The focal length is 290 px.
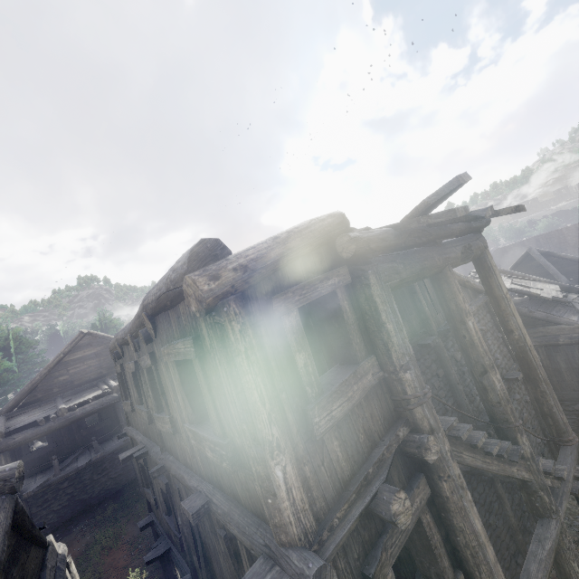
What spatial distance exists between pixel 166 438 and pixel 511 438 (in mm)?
6354

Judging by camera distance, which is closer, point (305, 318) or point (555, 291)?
point (305, 318)

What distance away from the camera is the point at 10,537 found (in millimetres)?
4695

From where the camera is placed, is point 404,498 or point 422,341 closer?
point 404,498

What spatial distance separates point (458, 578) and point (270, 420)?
10.9 feet

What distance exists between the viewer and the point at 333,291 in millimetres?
3711

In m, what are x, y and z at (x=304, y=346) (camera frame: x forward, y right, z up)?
(3.16, 0.16, -0.62)

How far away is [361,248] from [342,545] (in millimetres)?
3134

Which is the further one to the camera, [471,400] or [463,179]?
[471,400]

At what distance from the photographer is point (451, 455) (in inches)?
150

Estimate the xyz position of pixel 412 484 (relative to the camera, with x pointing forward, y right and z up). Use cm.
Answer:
(357, 151, -241)

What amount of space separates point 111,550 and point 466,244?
17213mm

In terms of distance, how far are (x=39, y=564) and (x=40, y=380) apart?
12.2 meters

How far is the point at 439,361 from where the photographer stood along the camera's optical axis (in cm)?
835

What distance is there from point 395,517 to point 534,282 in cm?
1734

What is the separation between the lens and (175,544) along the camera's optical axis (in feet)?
23.6

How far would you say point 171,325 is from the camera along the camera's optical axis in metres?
3.87

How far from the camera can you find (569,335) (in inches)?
485

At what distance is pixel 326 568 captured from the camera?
2305 millimetres

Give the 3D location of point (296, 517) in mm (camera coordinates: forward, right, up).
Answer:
(2562, 60, -2022)

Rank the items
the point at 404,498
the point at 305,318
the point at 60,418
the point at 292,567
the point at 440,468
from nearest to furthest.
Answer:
the point at 292,567 → the point at 404,498 → the point at 440,468 → the point at 305,318 → the point at 60,418

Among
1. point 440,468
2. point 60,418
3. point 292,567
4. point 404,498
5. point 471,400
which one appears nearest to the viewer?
point 292,567

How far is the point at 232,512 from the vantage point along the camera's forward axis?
329 centimetres
